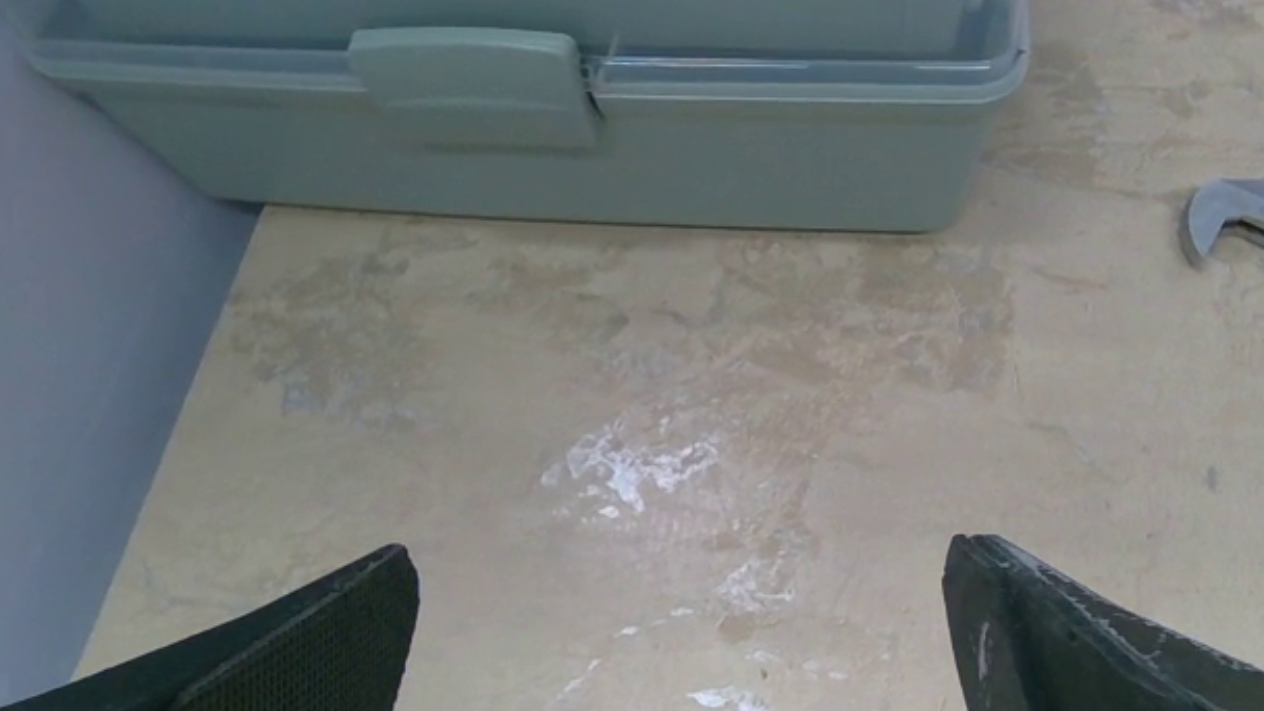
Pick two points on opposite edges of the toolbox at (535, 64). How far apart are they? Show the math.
Physical size: about 41.6 cm
Edges: (30, 64), (1025, 64)
Apparent size = 1025 - 30 = 995 px
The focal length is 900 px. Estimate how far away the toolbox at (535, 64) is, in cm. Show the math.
Depth = focal length * physical size / apparent size = 900 * 41.6 / 995 = 37.6 cm
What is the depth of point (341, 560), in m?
0.389
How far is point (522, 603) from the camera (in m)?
0.373
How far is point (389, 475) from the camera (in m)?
0.405
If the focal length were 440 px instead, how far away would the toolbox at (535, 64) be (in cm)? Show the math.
Depth = focal length * physical size / apparent size = 440 * 41.6 / 995 = 18.4 cm
